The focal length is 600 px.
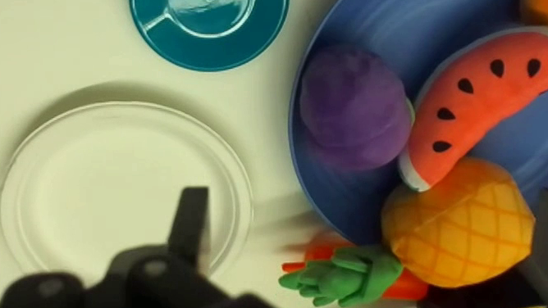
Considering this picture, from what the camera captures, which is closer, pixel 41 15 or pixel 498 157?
pixel 41 15

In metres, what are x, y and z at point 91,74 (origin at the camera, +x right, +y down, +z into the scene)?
(-0.122, -0.053, 0.395)

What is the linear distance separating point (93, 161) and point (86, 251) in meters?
0.079

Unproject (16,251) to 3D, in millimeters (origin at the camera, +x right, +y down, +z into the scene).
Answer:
(-189, 72, 439)

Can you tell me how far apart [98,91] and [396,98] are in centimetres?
19.6

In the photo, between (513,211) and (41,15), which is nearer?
(41,15)

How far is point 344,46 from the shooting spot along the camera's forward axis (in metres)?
0.376

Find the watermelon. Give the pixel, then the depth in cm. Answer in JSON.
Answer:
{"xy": [489, 102], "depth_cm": 38.7}

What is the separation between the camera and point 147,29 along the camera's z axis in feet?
1.239

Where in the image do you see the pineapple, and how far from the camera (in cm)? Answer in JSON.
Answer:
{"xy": [460, 224], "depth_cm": 40.8}

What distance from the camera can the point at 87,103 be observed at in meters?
0.404

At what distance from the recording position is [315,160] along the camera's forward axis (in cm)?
43.4

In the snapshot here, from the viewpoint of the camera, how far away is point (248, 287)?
496 mm

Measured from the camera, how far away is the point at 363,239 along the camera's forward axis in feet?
1.517

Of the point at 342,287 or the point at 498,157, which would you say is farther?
the point at 498,157

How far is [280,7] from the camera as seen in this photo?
1.263 feet

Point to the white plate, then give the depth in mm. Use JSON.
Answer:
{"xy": [110, 187], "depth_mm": 435}

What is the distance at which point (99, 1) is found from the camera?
0.374 metres

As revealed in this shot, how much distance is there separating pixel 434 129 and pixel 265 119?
0.116 meters

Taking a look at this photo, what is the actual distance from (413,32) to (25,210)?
11.80 inches
